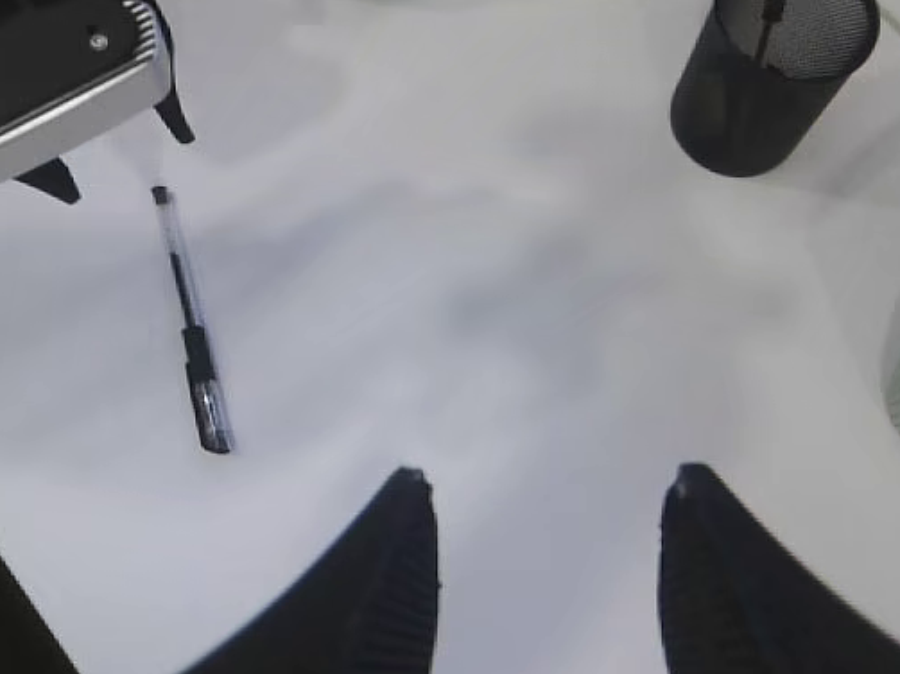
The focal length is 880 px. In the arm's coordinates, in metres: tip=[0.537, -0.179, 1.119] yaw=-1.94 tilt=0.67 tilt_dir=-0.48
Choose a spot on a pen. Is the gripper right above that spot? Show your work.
Pen: pixel (205, 393)
Going straight down, the gripper lands at: (472, 514)
Offset right in the image ≈ -0.134 m
Offset up in the image ≈ 0.061 m
Image right, in the arm's axes = (cos(yaw), sin(yaw)) = (cos(-1.94), sin(-1.94)) = (-0.361, -0.933)
Image up, in the arm's axes = (-sin(yaw), cos(yaw)) = (0.933, -0.361)
Move = offset right × image right + offset up × image up = -0.134 × (-0.361, -0.933) + 0.061 × (0.933, -0.361) = (0.105, 0.103) m
New position = tip + move = (0.537, -0.179) + (0.105, 0.103) = (0.642, -0.076) m
Distance to move = √(0.105² + 0.103²) = 0.147 m
Lined up (within 0.02 m)? 0.147 ≥ 0.02, so no
